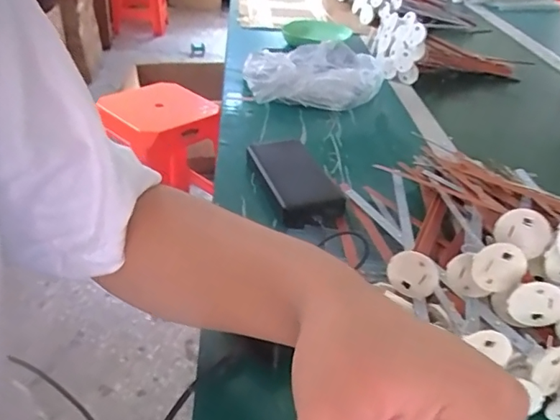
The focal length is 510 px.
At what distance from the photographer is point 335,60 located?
0.863m

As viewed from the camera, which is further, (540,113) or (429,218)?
(540,113)

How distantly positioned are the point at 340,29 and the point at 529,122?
0.454 m

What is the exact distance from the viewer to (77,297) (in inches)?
58.77

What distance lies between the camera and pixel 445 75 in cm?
109.2

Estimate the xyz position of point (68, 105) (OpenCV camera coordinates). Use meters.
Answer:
(-0.127, -0.063, 0.309)

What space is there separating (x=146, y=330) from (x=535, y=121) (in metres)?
1.091

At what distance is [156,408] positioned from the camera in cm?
119.3

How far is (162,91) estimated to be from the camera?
1625mm

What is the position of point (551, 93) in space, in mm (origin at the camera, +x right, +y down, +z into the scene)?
(561, -240, 1026)

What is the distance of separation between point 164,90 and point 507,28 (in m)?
1.079

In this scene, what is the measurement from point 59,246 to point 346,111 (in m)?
0.573

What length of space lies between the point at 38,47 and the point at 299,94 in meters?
0.553

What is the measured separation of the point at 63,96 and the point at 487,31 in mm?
1384

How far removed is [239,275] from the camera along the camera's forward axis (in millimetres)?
271

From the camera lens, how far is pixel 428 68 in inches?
42.12

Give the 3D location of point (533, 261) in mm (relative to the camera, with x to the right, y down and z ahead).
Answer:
(196, 40, 384)

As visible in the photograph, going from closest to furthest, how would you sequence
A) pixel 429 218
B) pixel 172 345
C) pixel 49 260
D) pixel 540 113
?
pixel 49 260, pixel 429 218, pixel 540 113, pixel 172 345

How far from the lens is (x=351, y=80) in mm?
816

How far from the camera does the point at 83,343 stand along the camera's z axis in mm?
1353

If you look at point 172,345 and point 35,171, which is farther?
point 172,345

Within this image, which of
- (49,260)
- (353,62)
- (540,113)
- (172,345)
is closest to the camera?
(49,260)
